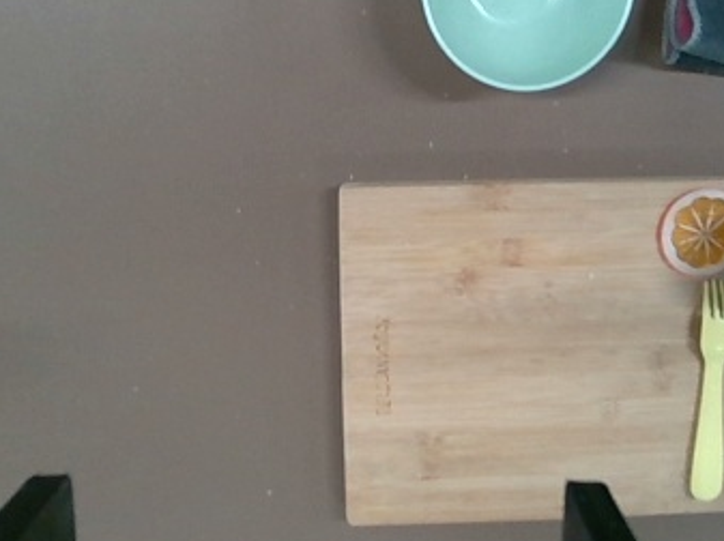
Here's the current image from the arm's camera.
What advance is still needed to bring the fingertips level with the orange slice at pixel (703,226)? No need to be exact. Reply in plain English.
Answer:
That'd be 14 inches.
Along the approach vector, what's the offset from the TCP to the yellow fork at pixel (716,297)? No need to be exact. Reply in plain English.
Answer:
Close to 15 inches.
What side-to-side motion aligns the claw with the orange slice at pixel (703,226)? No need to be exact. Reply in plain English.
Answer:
9 inches right, more or less.
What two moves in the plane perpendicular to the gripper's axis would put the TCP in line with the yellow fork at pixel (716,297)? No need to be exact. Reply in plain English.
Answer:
Shift 9 inches right and 2 inches down.
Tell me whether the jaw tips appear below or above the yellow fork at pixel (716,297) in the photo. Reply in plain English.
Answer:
In the photo, the jaw tips are below the yellow fork at pixel (716,297).
